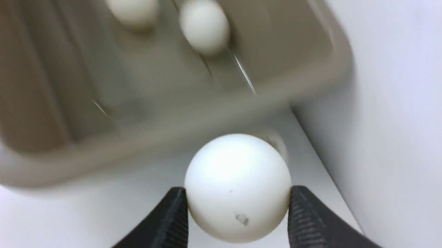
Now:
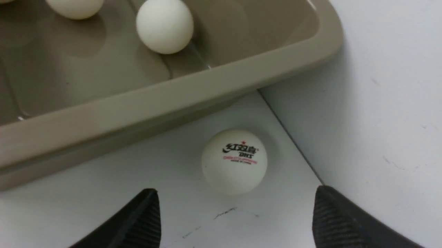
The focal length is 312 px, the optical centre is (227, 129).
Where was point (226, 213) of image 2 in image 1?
hidden
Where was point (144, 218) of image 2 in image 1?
on the gripper
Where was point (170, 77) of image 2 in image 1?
[207, 74]
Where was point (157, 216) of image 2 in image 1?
on the gripper
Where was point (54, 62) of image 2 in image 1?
[118, 58]
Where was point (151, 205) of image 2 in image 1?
on the gripper
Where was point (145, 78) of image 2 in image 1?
[188, 74]
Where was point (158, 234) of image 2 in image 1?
on the gripper
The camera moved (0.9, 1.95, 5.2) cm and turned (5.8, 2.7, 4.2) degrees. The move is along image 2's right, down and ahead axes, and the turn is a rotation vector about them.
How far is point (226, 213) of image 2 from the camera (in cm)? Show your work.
Same point in image 1: hidden, so can't triangulate
Depth: about 19.7 cm
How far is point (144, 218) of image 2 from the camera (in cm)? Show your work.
Same point in image 1: it moves with the camera, so can't triangulate
Depth: about 9.8 cm
